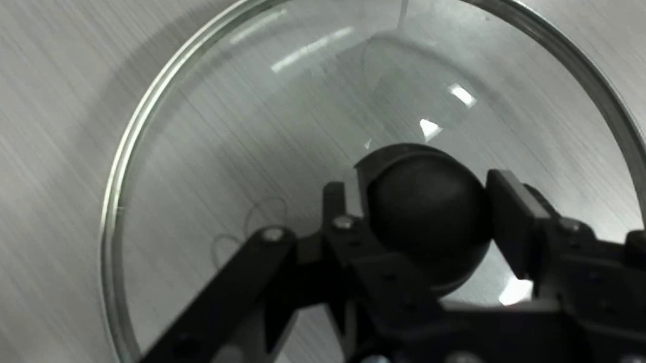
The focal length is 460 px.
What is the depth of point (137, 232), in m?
0.215
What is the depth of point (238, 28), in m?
0.223
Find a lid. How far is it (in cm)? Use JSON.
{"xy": [371, 56], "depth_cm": 23.3}
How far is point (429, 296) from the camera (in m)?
0.091
